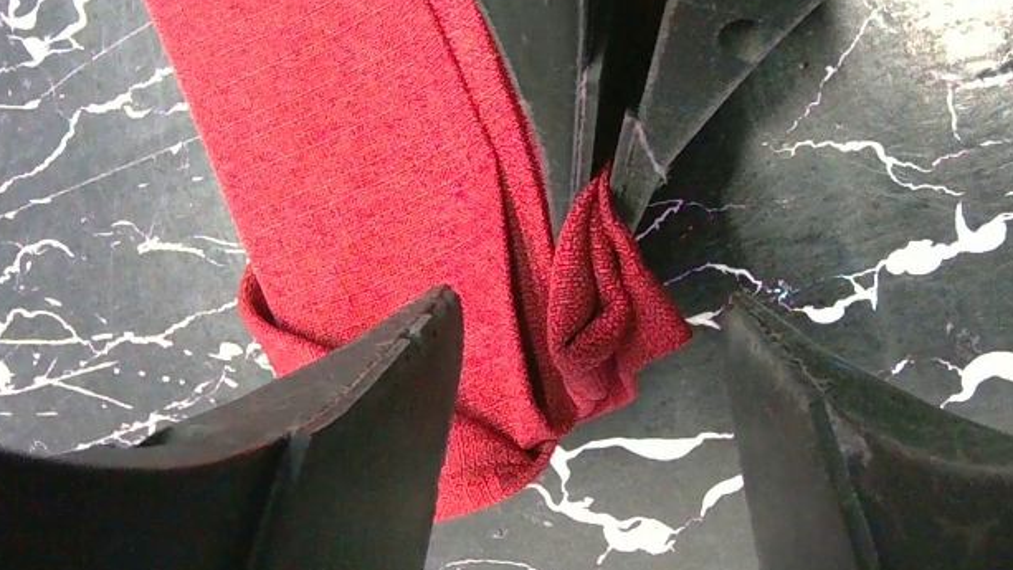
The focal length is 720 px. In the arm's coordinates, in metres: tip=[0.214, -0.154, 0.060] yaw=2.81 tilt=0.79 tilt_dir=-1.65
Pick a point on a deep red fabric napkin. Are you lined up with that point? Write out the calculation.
Deep red fabric napkin: at (352, 99)
Where the gripper would land if lowered vertically: (588, 303)
Gap right in the picture: about -0.082 m
Gap up in the picture: about 0.045 m
Picture right, in the arm's axes = (cos(yaw), sin(yaw)) = (cos(2.81), sin(2.81)) = (-0.946, 0.326)
Picture up, in the arm's axes = (-sin(yaw), cos(yaw)) = (-0.326, -0.946)
Move = gap right * picture right + gap up * picture up = -0.082 * (-0.946, 0.326) + 0.045 * (-0.326, -0.946) = (0.063, -0.069) m
New position = tip + move = (0.214, -0.154) + (0.063, -0.069) = (0.277, -0.223) m
Length of the move = sqrt(0.063^2 + (-0.069)^2) = 0.093 m
Lined up (within 0.02 m)? 0.093 >= 0.02, so no
